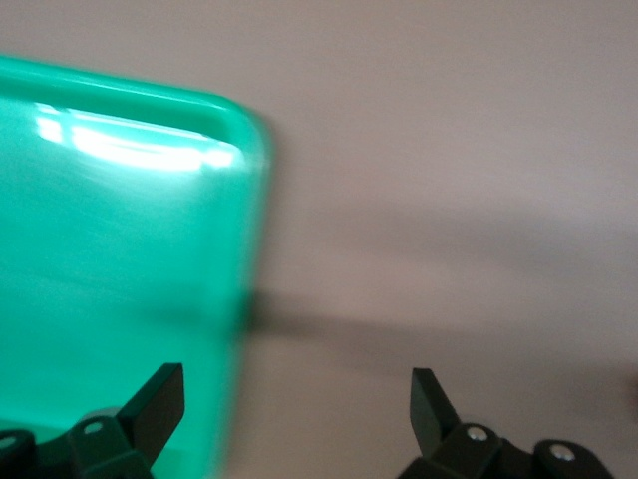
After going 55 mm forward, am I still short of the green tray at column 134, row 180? Yes.
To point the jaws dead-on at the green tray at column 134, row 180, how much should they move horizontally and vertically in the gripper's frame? 104 mm left and 94 mm up.
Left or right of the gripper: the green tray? Left.
